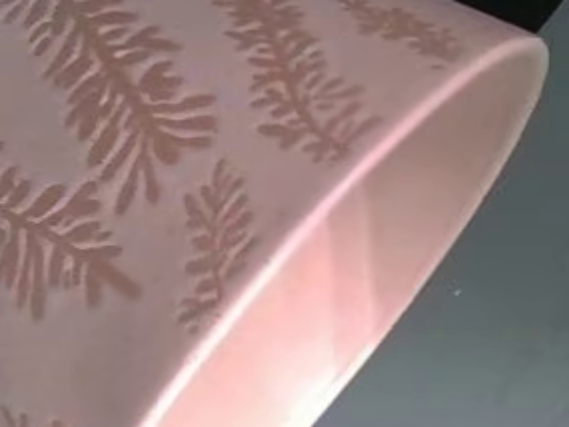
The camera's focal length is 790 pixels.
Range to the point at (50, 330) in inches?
approximately 4.0 inches
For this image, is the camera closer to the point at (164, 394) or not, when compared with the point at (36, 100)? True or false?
true
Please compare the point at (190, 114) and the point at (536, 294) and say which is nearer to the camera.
the point at (190, 114)
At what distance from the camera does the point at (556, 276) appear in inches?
approximately 29.1 inches
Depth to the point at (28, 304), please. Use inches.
approximately 4.1 inches
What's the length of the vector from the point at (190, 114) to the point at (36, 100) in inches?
approximately 0.9 inches
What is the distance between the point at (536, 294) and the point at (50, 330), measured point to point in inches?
approximately 27.5 inches
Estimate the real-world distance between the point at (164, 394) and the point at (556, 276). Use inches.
approximately 27.8 inches
